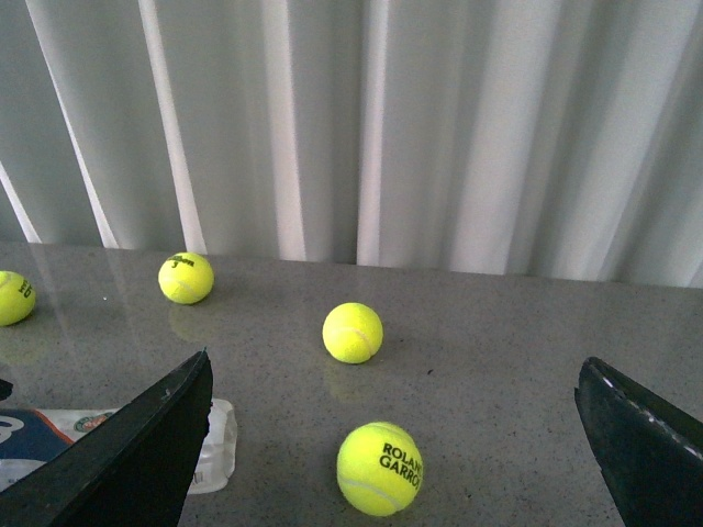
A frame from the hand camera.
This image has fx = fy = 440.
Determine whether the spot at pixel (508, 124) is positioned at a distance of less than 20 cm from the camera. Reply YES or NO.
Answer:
NO
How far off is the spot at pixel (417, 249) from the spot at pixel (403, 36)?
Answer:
31.0 cm
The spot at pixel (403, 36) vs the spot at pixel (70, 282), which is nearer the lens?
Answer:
the spot at pixel (403, 36)
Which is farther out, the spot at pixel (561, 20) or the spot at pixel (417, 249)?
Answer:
the spot at pixel (417, 249)
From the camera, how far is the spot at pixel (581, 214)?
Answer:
64.3 cm
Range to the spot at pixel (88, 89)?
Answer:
58.7 cm
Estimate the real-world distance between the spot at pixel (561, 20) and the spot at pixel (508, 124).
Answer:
12.9 cm
